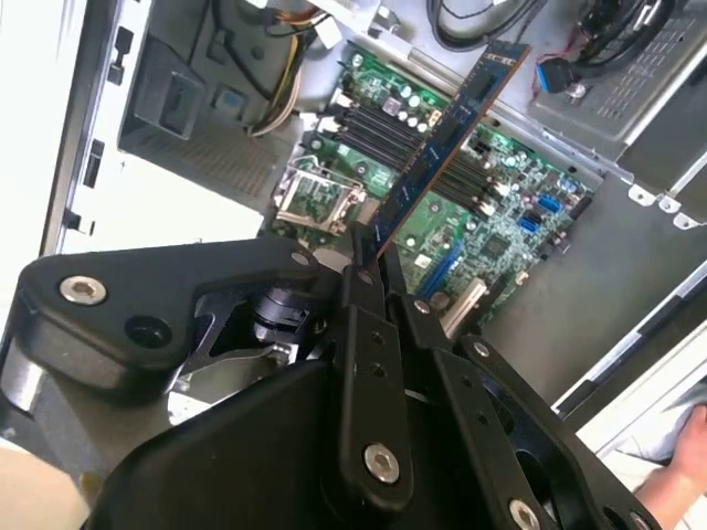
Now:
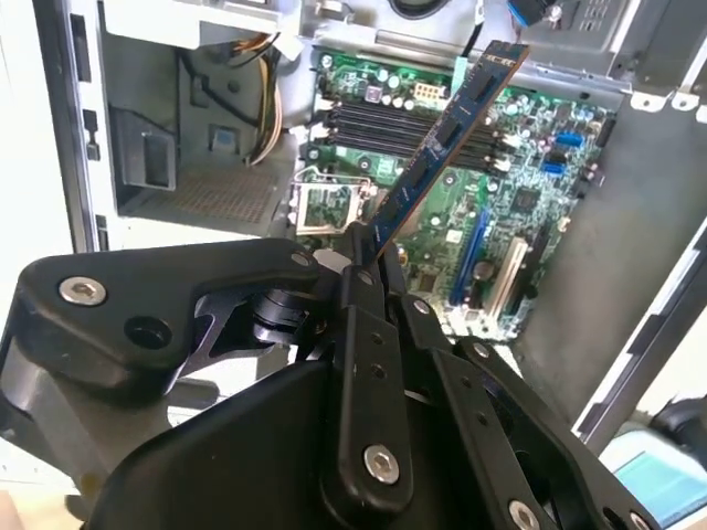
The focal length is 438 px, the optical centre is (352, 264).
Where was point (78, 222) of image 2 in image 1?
[73, 139]
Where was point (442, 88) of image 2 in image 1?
hidden
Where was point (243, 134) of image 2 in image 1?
[252, 102]
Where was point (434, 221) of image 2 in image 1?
[409, 242]
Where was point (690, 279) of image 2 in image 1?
[628, 357]
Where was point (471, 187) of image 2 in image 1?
[452, 220]
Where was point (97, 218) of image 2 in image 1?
[94, 142]
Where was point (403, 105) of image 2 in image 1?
[416, 126]
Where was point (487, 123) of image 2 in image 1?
[485, 167]
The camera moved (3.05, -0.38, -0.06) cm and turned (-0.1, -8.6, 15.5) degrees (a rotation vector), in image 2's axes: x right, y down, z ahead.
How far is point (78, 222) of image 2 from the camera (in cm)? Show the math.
Match in image 1: (73, 139)
Lens distortion: small
Without the rotation = (73, 139) rotated by (0.1, 8.6, -15.5) degrees = (137, 213)
Disparity in x = 137 - 78 = 59 px
Pixels from centre = 137 - 352 = -215 px
Depth = (focal length × move right - pixels from centre × move ahead) / disparity = (438 × 3.05 - (-215) × (-0.06)) / 59 = (1335.9 - 12.9) / 59 = 1323 / 59 = 22.4 cm
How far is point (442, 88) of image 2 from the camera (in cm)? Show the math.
Match in image 1: hidden, so can't triangulate
Estimated depth ≈ 33.4 cm
